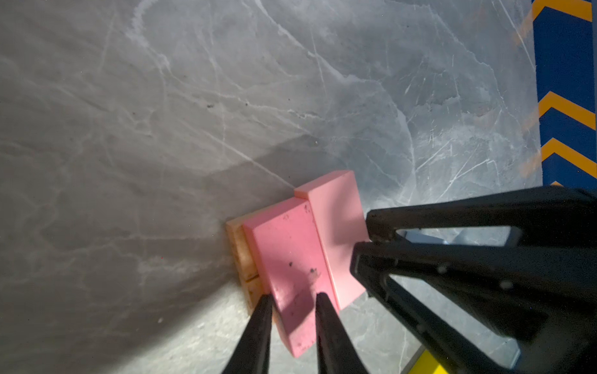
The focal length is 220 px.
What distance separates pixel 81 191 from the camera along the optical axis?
0.263ft

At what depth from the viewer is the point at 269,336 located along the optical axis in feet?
0.276

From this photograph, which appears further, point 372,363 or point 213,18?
point 372,363

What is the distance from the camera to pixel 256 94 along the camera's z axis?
114mm

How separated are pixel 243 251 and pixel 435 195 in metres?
0.192

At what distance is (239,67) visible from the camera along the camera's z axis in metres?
0.109

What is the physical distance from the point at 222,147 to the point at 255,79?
1.52 inches

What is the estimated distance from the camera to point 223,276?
0.109 meters

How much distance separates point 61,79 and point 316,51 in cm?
12.0

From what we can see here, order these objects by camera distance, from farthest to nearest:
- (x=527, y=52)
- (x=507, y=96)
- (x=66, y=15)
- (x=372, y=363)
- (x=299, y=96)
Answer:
(x=527, y=52) > (x=507, y=96) > (x=372, y=363) > (x=299, y=96) > (x=66, y=15)

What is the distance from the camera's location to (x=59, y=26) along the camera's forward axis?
0.075 m

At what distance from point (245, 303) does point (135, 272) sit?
53 mm

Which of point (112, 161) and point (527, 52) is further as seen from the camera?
point (527, 52)

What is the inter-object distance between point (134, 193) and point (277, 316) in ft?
0.254

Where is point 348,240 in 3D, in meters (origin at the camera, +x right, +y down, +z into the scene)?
(0.025, 0.025, 0.111)

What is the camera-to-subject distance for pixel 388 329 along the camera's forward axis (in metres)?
0.179

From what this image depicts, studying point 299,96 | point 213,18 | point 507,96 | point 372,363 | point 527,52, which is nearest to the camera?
point 213,18

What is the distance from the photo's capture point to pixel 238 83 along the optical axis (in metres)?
0.109

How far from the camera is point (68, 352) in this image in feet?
0.264

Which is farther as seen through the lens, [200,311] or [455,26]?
[455,26]

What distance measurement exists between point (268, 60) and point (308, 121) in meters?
0.038

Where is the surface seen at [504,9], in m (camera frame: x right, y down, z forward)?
(0.272, -0.219, 0.285)

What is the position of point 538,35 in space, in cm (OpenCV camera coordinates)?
(44.5, -26.2, 40.3)
